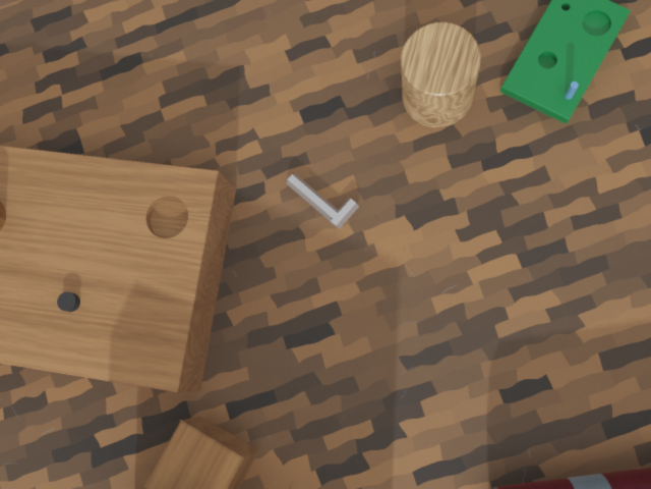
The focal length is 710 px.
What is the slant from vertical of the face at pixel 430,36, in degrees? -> 90
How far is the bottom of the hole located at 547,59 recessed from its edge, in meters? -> 0.006
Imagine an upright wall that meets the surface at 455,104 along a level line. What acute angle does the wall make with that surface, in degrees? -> 0
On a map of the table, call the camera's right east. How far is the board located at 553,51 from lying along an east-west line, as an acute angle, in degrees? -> 59
